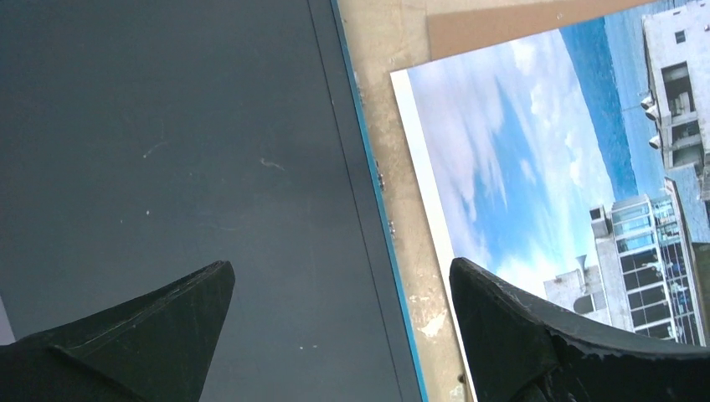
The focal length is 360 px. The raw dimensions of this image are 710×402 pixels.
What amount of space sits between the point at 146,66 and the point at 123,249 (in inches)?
5.24

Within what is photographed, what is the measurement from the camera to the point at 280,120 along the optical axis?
0.26 m

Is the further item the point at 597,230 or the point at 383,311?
the point at 597,230

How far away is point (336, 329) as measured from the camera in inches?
10.89

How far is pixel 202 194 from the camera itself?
262 mm

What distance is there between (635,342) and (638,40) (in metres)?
0.34

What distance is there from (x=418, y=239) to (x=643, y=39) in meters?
0.26

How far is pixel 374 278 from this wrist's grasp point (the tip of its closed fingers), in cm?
13.1

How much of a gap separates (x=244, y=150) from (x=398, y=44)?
0.507 feet

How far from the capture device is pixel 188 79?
0.25 metres

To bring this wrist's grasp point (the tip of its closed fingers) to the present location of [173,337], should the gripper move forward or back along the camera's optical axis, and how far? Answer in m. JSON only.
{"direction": "back", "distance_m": 0.050}

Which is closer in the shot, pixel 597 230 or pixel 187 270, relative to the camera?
pixel 187 270

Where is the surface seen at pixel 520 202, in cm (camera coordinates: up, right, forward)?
(0.2, 14.0, 31.3)

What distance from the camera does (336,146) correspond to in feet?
0.86

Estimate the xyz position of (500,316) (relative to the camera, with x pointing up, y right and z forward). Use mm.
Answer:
(-31, 38, 98)

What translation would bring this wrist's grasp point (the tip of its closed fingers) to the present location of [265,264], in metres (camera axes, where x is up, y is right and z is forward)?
(-0.020, -0.063, 0.121)

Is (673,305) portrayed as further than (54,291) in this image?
Yes

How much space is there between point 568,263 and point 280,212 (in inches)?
10.02

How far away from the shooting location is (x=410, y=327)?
0.915 ft

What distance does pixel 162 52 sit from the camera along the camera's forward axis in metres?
0.25

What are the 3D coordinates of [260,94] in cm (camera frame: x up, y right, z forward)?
(7.9, -7.2, 25.8)

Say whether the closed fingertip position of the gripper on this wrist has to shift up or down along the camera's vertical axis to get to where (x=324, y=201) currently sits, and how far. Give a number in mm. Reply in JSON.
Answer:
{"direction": "up", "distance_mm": 27}

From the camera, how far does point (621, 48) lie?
0.998 ft

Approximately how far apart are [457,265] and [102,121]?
0.858 ft

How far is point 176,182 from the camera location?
26.0 centimetres
